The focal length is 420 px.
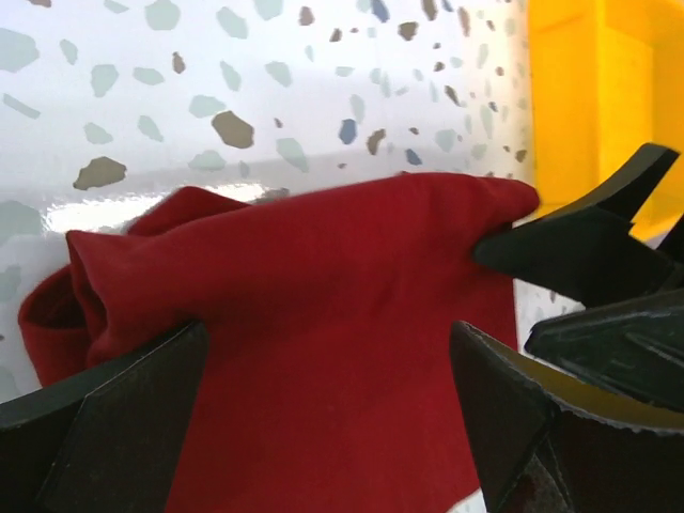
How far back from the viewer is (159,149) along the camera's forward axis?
0.177m

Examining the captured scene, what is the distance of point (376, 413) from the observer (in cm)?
23.4

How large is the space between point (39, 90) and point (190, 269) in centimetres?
9.0

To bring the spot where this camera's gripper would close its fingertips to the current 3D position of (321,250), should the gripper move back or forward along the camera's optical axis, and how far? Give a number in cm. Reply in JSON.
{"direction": "forward", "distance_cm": 2.6}

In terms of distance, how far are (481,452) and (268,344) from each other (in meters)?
0.101

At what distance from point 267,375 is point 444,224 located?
12.0 cm

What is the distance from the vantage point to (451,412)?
269 mm

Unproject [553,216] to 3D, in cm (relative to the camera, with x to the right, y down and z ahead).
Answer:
(11.8, -2.5, 24.0)

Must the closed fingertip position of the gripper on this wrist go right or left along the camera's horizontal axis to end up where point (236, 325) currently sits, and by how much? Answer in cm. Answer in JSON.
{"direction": "left", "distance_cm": 3.6}

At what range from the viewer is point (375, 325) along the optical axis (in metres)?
0.228

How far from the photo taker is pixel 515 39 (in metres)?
0.352

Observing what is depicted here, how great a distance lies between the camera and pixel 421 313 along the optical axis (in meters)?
0.247

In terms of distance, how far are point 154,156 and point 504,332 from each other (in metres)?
0.238

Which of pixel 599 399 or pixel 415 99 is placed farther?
pixel 415 99

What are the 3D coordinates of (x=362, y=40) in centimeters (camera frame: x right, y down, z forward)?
(0.8, -13.0, 24.5)

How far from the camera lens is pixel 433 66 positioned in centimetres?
28.6

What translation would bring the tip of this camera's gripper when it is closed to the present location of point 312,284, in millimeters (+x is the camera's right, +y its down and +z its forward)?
(-7, -14, 30)

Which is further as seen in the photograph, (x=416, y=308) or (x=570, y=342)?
(x=416, y=308)

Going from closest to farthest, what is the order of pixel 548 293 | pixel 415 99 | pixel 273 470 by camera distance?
pixel 273 470
pixel 415 99
pixel 548 293

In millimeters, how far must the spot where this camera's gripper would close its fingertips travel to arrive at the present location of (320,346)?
61

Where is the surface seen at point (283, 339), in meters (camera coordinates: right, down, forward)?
(-0.029, 0.036, 0.188)

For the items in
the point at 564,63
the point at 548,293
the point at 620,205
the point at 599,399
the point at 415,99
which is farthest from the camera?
the point at 548,293

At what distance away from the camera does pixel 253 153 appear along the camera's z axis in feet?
0.671

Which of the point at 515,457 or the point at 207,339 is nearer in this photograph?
the point at 515,457

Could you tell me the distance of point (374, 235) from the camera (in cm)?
19.5

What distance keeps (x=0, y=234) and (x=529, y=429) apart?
0.176 meters

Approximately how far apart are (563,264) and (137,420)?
23.8 centimetres
